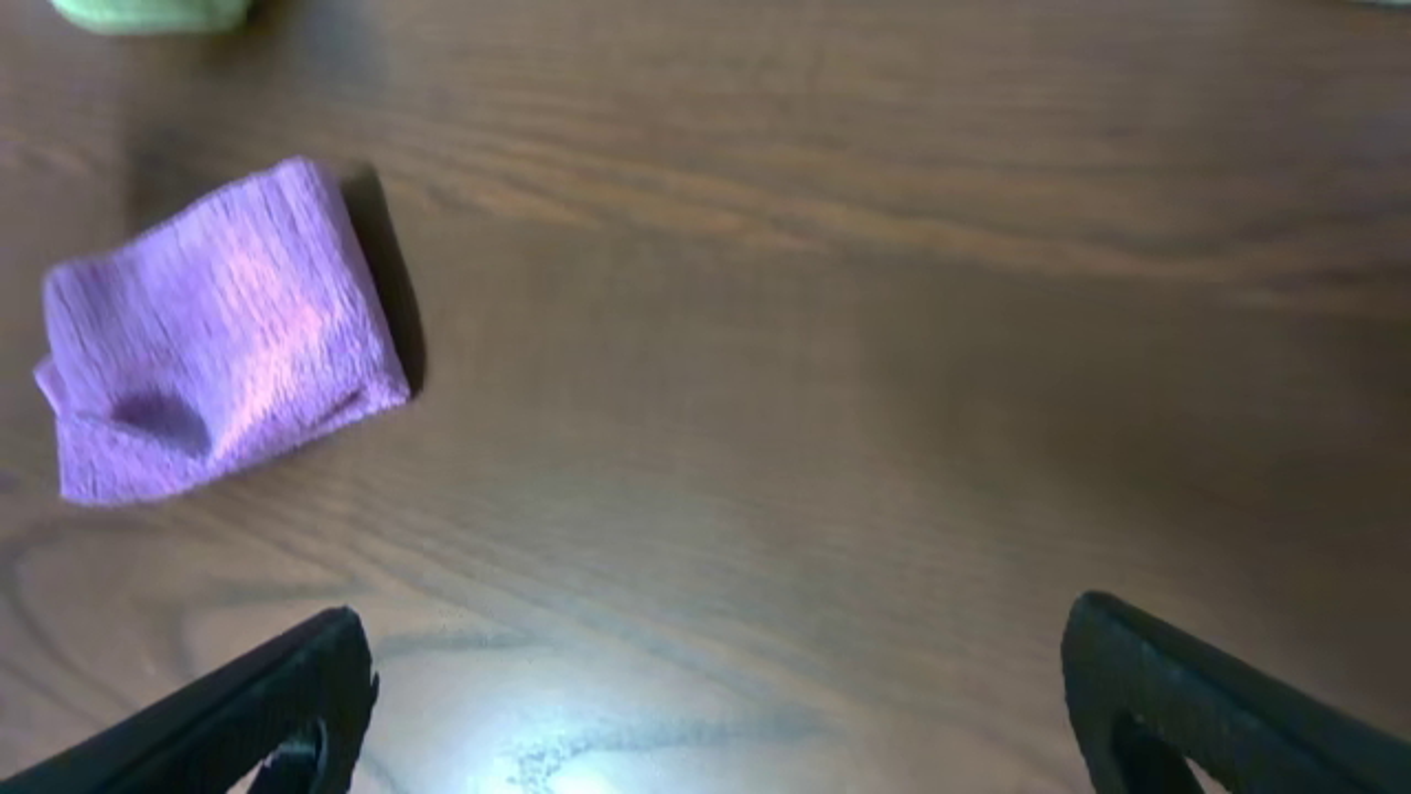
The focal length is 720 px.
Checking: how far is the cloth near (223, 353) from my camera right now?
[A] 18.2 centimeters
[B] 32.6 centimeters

[B]

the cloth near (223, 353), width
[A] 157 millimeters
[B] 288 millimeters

[A]

